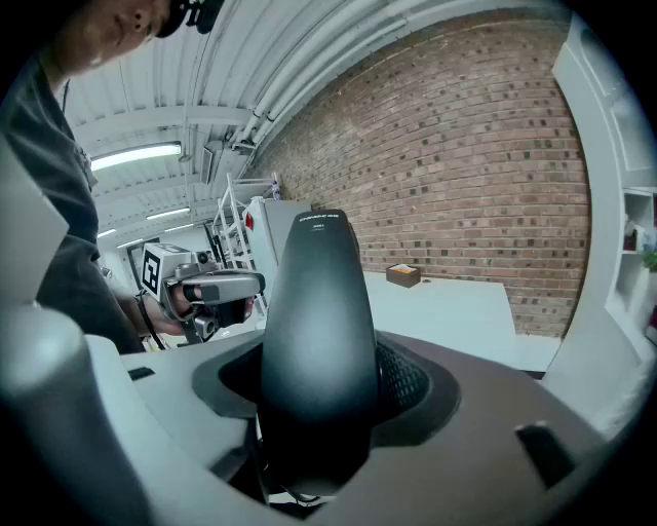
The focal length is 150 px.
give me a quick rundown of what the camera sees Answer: It's a wide fisheye view of an indoor workspace with a brick wall, a white metal ceiling and a white work surface with a small brown box on it. A person in dark clothing stands on the left holding a grey device with a black and white square marker. A large black tapered part sticks up in the middle foreground.
The point @ (314, 307) — depth? Use inches. Roughly is fine. Answer: 3
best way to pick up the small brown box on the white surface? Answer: Grip opposite sides, keep it level
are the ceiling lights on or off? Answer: The ceiling lights are on.
